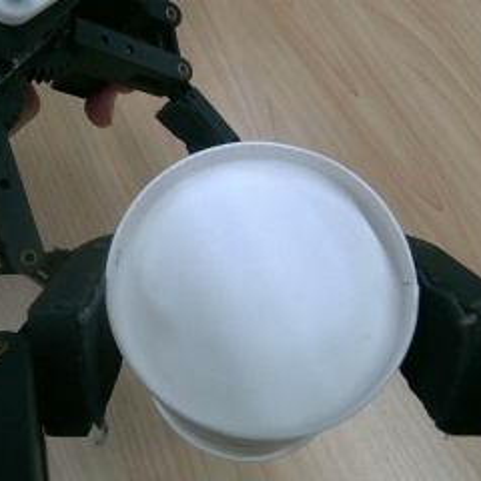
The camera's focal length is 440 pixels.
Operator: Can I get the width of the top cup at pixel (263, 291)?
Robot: About 5.4cm
